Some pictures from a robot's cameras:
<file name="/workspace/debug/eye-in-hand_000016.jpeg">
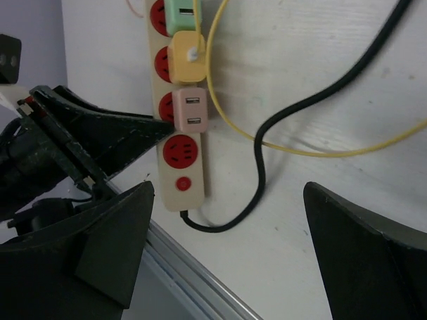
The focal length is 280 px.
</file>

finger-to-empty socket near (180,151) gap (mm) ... 153
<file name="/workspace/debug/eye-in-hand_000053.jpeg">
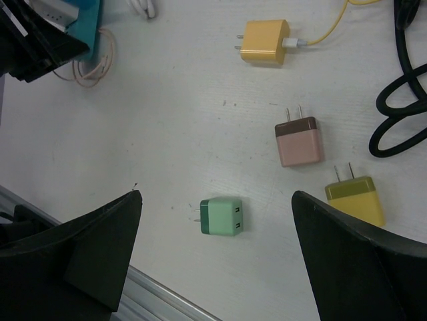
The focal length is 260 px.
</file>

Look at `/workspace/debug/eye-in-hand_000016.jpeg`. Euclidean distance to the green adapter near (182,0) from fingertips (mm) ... 169
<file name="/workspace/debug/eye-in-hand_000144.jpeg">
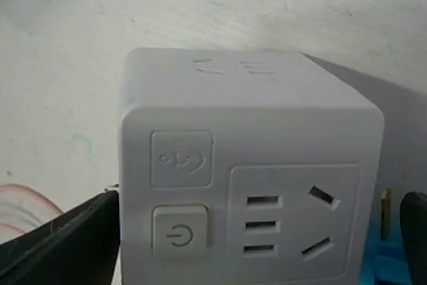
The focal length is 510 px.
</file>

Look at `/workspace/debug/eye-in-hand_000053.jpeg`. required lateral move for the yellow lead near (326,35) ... right
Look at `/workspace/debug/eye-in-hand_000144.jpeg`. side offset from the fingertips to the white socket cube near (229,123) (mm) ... 6 to the left
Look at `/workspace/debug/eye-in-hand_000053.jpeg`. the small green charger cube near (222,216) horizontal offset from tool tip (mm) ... 5 to the right
